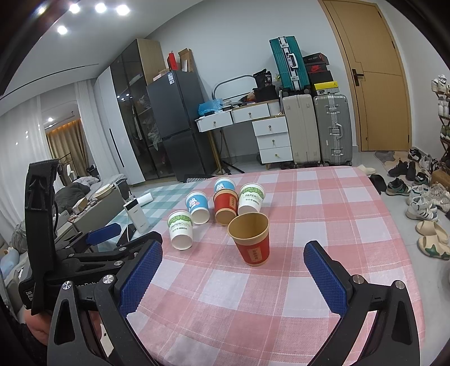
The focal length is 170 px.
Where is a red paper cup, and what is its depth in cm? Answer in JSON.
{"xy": [252, 239], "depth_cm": 27.7}
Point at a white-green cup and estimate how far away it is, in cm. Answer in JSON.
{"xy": [181, 229], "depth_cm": 40.6}
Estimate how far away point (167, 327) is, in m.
0.237
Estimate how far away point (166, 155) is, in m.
2.673
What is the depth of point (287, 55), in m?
1.250
